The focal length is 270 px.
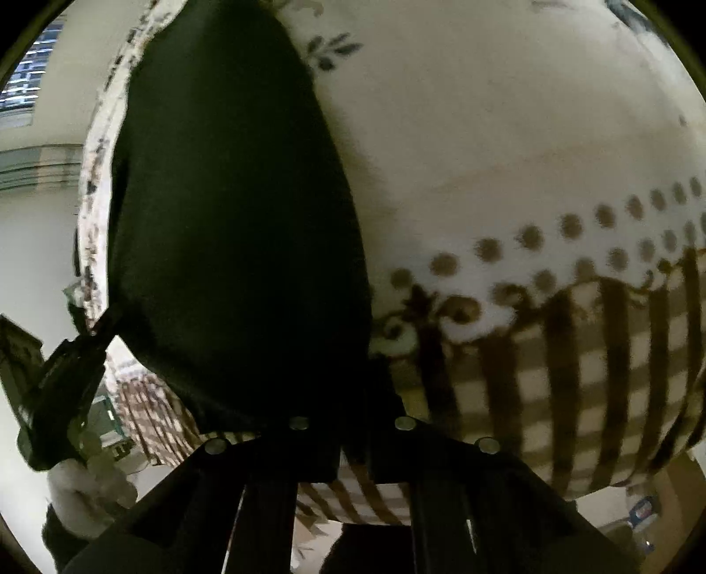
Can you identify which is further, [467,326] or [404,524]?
[404,524]

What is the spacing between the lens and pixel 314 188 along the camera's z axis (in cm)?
10.1

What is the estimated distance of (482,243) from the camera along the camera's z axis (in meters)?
0.08

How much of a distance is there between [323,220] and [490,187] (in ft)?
0.21

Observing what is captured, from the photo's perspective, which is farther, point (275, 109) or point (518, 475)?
point (275, 109)

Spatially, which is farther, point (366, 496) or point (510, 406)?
point (366, 496)

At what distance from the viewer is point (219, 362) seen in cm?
14.5

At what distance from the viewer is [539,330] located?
7.6 centimetres

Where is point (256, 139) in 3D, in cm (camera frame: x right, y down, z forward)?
(-4.4, -7.3, 10.1)

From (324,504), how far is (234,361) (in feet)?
0.39

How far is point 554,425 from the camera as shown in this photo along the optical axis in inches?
2.95

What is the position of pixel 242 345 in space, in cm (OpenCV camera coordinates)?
(-5.8, 2.3, 13.2)

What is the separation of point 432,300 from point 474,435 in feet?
0.19

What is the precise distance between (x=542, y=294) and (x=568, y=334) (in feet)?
0.06

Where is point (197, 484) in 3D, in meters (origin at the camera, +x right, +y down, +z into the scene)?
(-0.042, 0.050, 0.052)

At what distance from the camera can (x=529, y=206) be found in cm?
7.1

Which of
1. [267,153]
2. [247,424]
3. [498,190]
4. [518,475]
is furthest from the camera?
[247,424]

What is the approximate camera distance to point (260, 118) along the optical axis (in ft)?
0.32

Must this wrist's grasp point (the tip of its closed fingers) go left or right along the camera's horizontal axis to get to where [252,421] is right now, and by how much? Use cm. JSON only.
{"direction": "left", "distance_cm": 6.4}

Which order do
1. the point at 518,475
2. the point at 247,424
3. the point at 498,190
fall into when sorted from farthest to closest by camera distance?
the point at 247,424
the point at 498,190
the point at 518,475

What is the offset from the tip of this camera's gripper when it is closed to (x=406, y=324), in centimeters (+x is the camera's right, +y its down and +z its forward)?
(1.9, -2.7, -3.0)

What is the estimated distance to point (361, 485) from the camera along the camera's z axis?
0.420ft

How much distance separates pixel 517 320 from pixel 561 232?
3.4 cm

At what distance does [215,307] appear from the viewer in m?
0.13

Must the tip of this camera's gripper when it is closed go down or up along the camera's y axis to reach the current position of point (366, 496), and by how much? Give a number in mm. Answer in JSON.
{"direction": "down", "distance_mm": 78}

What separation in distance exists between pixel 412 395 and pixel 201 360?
132mm

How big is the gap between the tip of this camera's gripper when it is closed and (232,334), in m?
0.07
